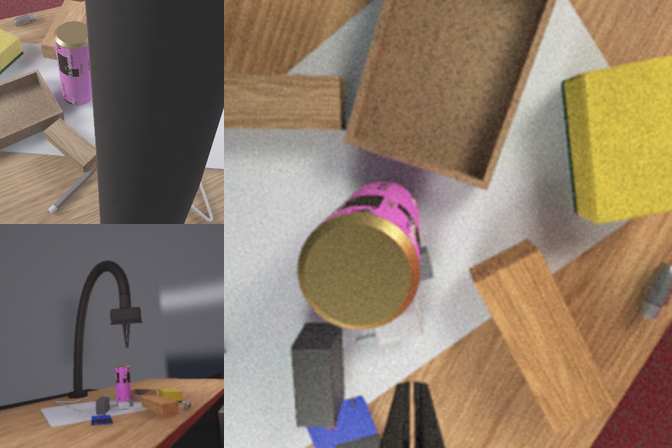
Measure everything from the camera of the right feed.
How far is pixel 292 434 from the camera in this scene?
33.9 centimetres

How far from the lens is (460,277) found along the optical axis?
0.321 meters

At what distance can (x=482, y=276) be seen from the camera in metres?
0.292

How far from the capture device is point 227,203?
298 mm

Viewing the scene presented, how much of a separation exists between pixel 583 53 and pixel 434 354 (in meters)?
0.245

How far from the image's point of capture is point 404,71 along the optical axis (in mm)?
285

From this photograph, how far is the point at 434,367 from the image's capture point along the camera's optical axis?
0.338 m

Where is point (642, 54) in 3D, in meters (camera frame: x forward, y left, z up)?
(0.300, -0.132, 0.116)

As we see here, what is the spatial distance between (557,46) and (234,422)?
0.377 meters

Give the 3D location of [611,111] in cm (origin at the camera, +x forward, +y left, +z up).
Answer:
(26.5, -9.9, 6.8)

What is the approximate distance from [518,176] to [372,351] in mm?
175

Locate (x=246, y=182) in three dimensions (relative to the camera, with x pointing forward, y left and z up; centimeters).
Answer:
(29.5, 14.4, 3.0)

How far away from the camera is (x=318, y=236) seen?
0.173 metres

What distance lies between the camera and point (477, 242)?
12.46 inches

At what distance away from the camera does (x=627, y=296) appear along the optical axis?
33.6 centimetres
